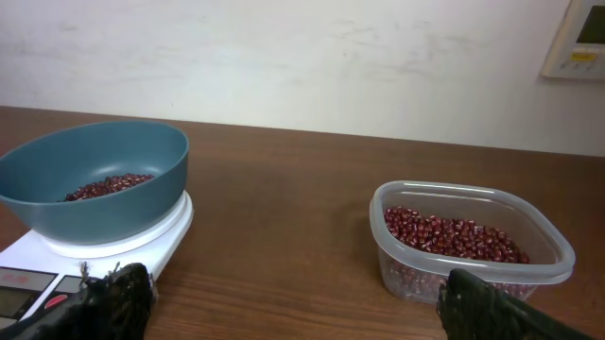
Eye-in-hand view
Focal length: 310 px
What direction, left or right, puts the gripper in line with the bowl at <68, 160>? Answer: left
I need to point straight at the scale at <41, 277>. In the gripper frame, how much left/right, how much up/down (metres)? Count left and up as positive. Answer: [+0.229, -0.127]
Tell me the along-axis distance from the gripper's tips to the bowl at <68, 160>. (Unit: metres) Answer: 0.243
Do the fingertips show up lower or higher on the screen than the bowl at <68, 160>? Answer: lower
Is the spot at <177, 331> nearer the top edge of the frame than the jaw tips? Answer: no
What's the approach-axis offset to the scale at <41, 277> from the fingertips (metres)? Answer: 0.131
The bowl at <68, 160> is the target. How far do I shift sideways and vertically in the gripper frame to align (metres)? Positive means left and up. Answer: [+0.263, -0.062]
